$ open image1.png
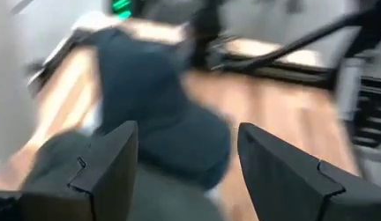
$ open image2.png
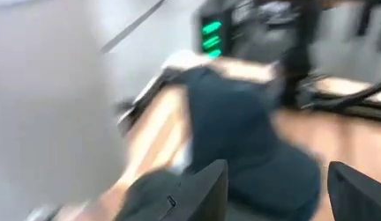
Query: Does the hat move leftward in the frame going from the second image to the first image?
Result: Yes
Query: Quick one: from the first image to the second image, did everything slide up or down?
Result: Down
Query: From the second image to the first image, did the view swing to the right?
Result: Yes
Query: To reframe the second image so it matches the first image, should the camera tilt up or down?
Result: Down
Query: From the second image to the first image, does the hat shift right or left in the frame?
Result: Left
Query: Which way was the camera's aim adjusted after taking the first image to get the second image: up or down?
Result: Up
